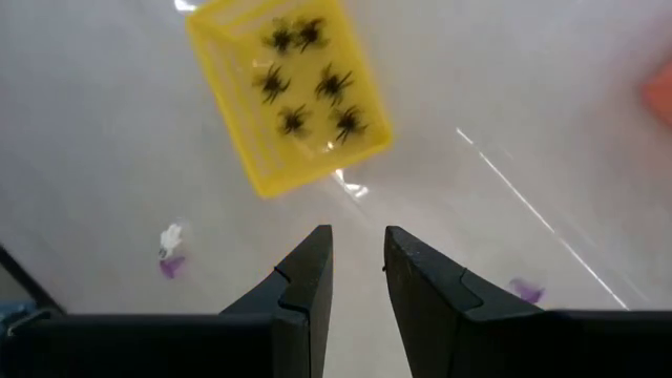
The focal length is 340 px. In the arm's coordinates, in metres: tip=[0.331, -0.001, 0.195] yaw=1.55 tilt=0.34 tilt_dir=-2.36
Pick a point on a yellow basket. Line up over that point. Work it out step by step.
Yellow basket: pixel (289, 89)
Spot straight below the gripper: (401, 182)
Gap right in the image ≈ -0.099 m
Gap up in the image ≈ 0.081 m
Image right, in the arm's axes = (cos(yaw), sin(yaw)) = (cos(1.55), sin(1.55)) = (0.021, 1.000)
Image up, in the arm's axes = (-sin(yaw), cos(yaw)) = (-1.000, 0.021)
Move = gap right × image right + gap up × image up = -0.099 × (0.021, 1.000) + 0.081 × (-1.000, 0.021) = (-0.083, -0.097) m
New position = tip + move = (0.331, -0.001) + (-0.083, -0.097) = (0.248, -0.098) m
Distance to move = √((-0.083)² + (-0.097)²) = 0.128 m
Already lined up (within 0.02 m)? 0.128 ≥ 0.02, so no
